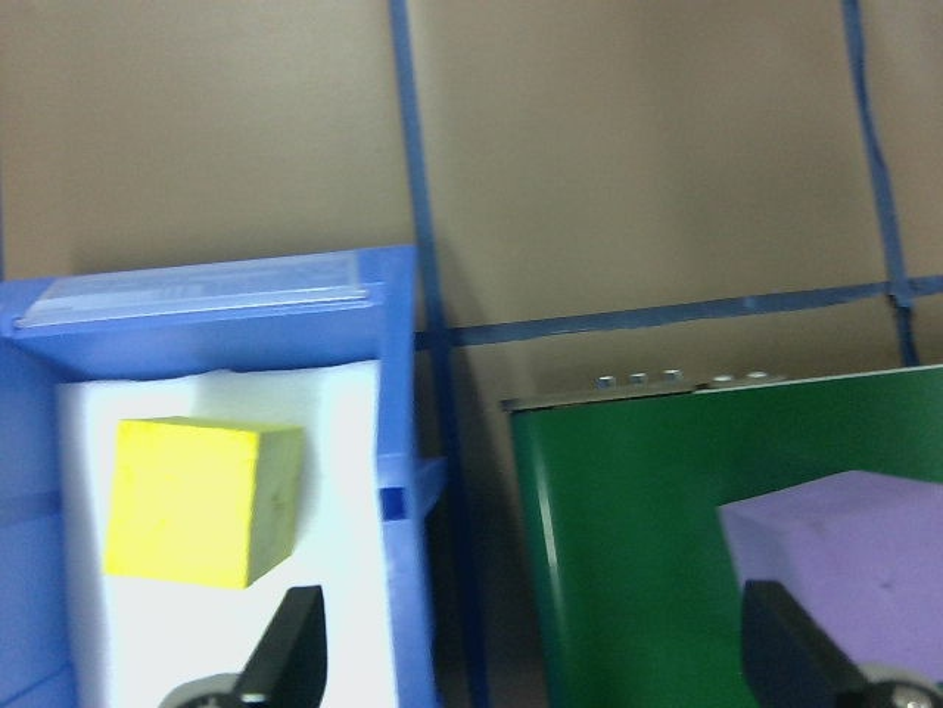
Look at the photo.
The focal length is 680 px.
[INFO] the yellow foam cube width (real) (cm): 7.8
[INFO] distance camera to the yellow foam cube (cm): 26.8
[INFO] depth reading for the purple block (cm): 23.5
